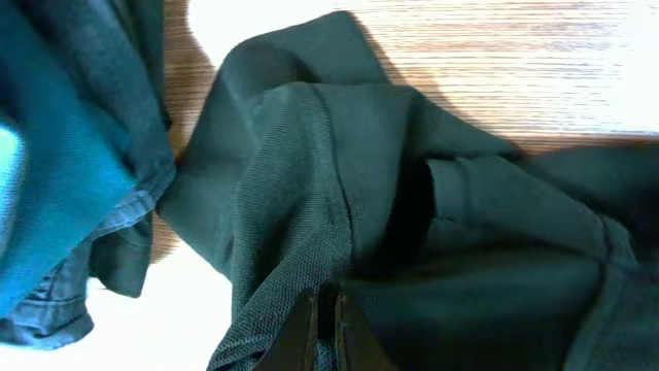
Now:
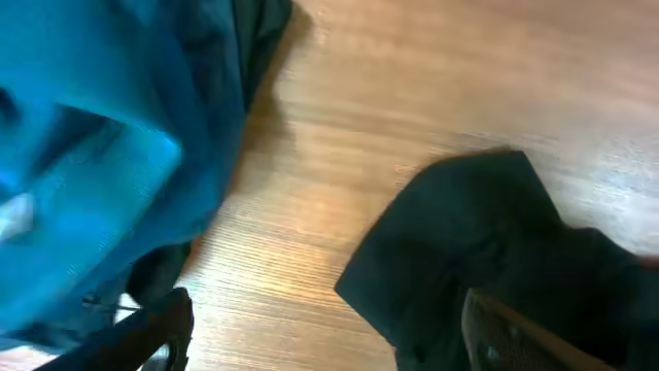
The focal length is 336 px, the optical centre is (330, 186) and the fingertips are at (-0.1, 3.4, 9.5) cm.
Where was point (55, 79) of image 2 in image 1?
out of view
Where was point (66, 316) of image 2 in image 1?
[23, 315]
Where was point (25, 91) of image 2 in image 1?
out of view
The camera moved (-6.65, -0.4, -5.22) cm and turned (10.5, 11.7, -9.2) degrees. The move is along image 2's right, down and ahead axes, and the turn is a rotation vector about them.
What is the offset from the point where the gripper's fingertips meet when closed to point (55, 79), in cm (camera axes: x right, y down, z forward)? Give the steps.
In image 1: out of view, so can't triangulate
Depth ≈ 12.3 cm
Right of the camera ≈ -10.2 cm
Down from the camera ≈ -4.0 cm
Offset = (right, down, depth) − fingertips = (-10.2, -4.0, 12.3) − (-0.1, 3.4, 9.5) = (-10.1, -7.4, 2.8) cm
Between the fingers? no
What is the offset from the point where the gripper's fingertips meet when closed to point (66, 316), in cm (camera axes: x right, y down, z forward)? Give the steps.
In image 1: (23, 315)
Lens distortion: small
Corrected for the turn = (23, 315) rotated by (-10.5, -11.7, 9.2) degrees = (-210, 362)
Disparity in x = -210 − 66 = -276 px
Pixels from centre = -210 − 330 = -540 px
Depth = (focal length × move right − pixels from centre × move ahead) / disparity = (336 × (-6.65) − (-540) × (-5.22)) / (-276) = (-2234.4 − 2818.8) / (-276) = -5053.2 / (-276) = 18.3 cm
Right of the camera ≈ -14.6 cm
Down from the camera ≈ 7.2 cm
Offset = (right, down, depth) − fingertips = (-14.6, 7.2, 18.3) − (-0.1, 3.4, 9.5) = (-14.5, 3.8, 8.8) cm
Between the fingers? no
